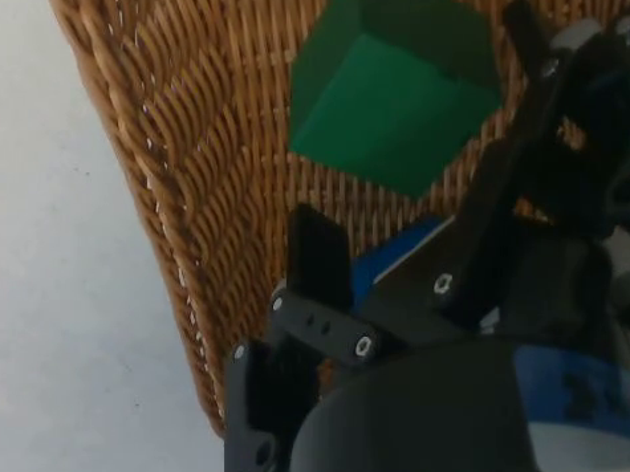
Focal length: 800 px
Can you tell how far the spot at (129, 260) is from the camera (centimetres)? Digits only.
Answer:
39.7
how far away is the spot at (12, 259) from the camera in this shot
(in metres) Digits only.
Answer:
0.397
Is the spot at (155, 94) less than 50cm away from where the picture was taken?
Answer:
yes
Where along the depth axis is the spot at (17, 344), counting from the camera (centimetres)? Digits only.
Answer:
44.6
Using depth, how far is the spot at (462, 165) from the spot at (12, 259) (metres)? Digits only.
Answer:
0.222
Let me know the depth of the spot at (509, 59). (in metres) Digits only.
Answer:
0.293
